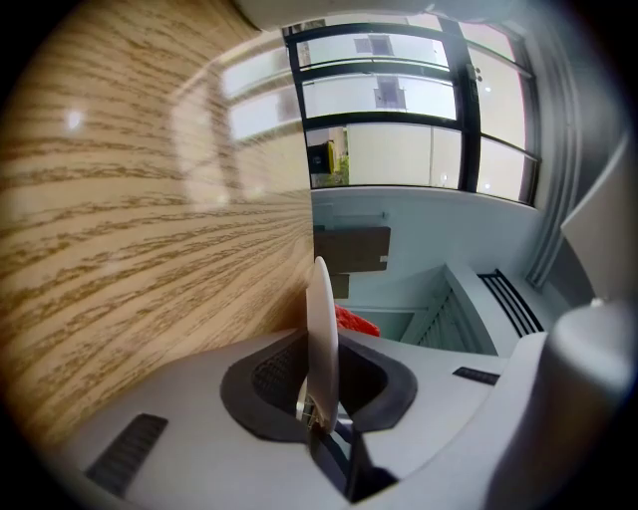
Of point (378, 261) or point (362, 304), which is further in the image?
point (362, 304)

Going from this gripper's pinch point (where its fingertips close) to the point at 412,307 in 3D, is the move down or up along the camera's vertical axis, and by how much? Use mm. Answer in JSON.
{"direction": "down", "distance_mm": 970}

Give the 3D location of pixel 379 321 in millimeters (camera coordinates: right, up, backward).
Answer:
(1319, -1411, -2865)

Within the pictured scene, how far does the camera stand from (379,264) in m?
2.006

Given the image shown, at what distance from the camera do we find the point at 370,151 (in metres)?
1.758

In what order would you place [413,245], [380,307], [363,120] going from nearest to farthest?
1. [363,120]
2. [413,245]
3. [380,307]

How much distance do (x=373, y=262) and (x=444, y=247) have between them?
1.139 meters

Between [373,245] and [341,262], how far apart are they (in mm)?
503

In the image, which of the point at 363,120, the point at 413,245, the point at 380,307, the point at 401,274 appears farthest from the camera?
the point at 380,307

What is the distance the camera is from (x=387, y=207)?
5.925 ft

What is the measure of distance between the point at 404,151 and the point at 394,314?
282.8 cm

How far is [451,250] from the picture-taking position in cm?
183.0

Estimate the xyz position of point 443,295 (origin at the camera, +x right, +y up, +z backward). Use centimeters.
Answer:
(224.1, -73.2, -215.0)

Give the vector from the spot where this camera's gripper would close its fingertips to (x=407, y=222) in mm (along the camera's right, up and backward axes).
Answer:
(1216, 478, -1717)

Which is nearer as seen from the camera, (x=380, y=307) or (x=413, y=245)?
(x=413, y=245)

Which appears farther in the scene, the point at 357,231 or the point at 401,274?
the point at 401,274

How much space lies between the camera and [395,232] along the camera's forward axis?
1927 mm

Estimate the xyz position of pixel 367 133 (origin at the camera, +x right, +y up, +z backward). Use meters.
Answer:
(0.684, 1.614, -1.644)

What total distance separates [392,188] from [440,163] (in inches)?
36.31

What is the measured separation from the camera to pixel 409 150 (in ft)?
5.321

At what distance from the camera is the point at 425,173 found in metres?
1.711

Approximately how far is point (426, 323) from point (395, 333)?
0.730 m

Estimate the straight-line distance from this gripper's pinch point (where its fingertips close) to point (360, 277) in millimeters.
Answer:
2429

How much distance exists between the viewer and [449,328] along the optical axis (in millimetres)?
1876

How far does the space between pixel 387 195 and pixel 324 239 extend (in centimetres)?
99.7

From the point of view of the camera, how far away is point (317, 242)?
202.6cm
